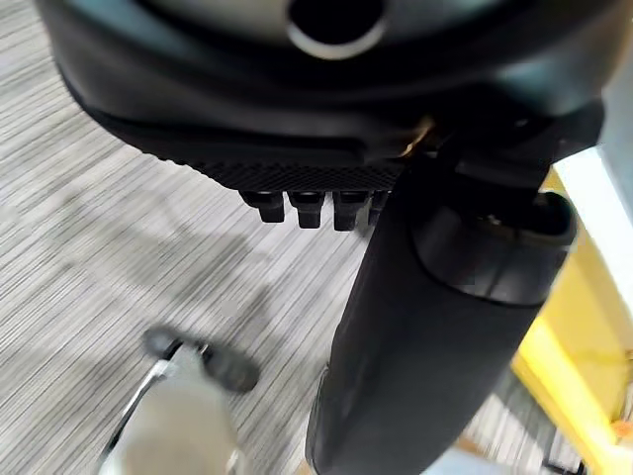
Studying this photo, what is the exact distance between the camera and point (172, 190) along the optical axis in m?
0.482

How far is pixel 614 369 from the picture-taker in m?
0.656

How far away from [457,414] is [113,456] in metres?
0.269

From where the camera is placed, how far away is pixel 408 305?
72mm

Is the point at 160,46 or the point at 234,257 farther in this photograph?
the point at 234,257

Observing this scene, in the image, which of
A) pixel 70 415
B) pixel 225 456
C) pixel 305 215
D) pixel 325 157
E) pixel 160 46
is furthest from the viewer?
pixel 70 415

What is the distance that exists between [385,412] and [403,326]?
0.098 ft

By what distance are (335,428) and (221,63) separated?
9.9cm

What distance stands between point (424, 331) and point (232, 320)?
472mm

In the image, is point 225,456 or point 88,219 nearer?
point 225,456

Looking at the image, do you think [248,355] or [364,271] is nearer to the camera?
[364,271]

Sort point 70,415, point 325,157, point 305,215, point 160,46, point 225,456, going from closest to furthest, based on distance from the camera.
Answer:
point 160,46
point 325,157
point 305,215
point 225,456
point 70,415

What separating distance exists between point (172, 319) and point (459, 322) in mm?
483

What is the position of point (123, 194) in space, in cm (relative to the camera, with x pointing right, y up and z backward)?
(-31.3, 8.4, -45.4)

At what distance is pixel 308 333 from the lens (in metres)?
0.553

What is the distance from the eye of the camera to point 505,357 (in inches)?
2.95

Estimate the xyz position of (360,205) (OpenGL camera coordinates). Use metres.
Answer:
(0.015, 0.021, -0.143)

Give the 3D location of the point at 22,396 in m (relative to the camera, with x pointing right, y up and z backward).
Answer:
(-0.397, -0.189, -0.379)

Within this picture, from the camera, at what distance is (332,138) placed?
6.4cm

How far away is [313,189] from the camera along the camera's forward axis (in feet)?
0.312

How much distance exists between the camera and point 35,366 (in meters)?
0.389

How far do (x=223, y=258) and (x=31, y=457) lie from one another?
1.149ft

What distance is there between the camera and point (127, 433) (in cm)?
23.7
